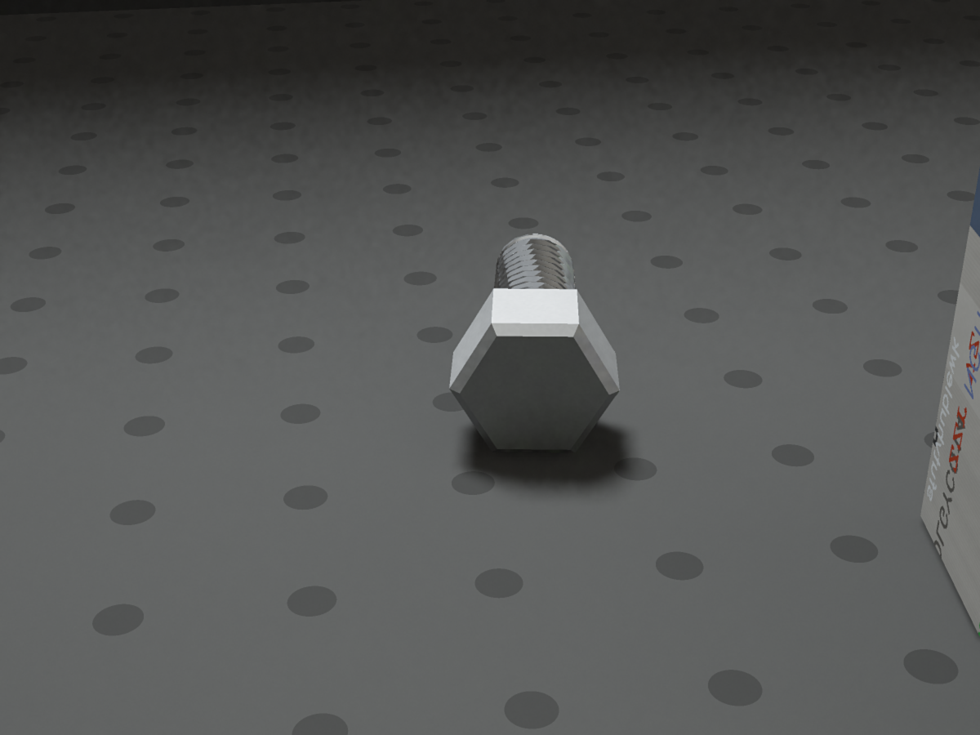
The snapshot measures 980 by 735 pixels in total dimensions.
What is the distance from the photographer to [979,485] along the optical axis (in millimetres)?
194

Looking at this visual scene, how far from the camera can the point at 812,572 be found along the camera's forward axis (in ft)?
0.687

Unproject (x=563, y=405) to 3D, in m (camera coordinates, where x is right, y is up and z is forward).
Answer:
(0.012, -0.006, 0.234)

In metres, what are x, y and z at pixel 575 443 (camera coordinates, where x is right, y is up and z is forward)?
(0.015, -0.013, 0.237)

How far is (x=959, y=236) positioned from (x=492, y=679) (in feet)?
0.619

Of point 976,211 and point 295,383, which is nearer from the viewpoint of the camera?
point 976,211

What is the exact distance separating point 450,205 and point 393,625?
0.164 metres

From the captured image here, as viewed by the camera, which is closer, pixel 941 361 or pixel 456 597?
pixel 456 597

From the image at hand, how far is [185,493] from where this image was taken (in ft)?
0.752

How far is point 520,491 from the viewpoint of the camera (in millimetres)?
229

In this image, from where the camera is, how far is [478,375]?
231mm

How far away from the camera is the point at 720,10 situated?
1.691 ft

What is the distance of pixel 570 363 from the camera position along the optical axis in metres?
0.230

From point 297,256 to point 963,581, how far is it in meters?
0.170

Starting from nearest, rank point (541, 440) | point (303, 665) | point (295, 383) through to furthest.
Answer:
point (303, 665)
point (541, 440)
point (295, 383)

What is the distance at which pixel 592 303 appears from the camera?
0.293 meters

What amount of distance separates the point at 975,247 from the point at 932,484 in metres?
0.040
